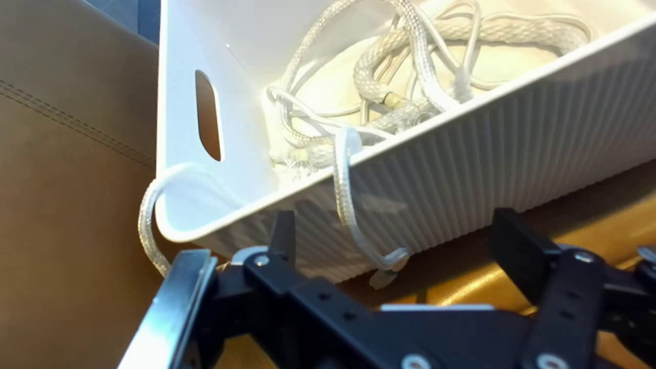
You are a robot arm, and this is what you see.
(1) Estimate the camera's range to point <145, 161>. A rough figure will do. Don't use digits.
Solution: thirty-one centimetres
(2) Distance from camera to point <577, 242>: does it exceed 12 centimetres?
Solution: yes
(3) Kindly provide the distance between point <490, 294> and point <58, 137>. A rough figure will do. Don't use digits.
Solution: thirty-two centimetres
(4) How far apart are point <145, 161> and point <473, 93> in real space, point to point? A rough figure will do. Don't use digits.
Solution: twenty-nine centimetres
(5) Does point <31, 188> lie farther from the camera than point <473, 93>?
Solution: no
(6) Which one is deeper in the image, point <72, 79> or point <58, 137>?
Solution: point <72, 79>
